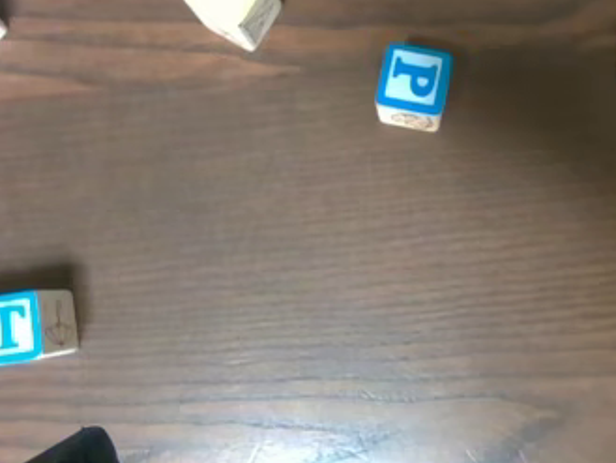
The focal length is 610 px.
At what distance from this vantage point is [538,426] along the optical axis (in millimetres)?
276

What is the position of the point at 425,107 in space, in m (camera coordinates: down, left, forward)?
(-0.055, -0.053, 0.269)

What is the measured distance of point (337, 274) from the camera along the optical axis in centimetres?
30.0

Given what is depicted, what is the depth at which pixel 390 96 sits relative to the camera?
0.893ft

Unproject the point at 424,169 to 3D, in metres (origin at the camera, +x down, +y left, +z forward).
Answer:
(-0.031, -0.058, 0.297)

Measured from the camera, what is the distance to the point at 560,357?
0.909 feet

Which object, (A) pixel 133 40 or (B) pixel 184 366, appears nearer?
(B) pixel 184 366

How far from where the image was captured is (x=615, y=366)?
272 mm

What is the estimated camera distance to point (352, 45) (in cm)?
30.9

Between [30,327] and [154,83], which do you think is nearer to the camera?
[30,327]

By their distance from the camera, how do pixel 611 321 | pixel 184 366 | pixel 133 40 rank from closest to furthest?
pixel 611 321 < pixel 184 366 < pixel 133 40

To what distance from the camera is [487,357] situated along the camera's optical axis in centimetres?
28.3

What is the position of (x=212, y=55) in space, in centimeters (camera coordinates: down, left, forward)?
(-8.9, 4.6, 32.2)

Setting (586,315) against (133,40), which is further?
(133,40)

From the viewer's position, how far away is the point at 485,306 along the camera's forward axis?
28.6cm

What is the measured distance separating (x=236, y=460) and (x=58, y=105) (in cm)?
19.8

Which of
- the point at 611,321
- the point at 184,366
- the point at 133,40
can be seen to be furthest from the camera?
the point at 133,40

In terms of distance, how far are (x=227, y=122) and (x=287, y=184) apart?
4.4 centimetres

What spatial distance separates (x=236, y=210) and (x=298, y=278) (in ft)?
0.15

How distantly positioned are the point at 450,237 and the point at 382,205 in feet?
0.12

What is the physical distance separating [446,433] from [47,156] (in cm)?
24.1

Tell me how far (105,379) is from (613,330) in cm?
24.8

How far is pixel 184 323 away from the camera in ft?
1.02
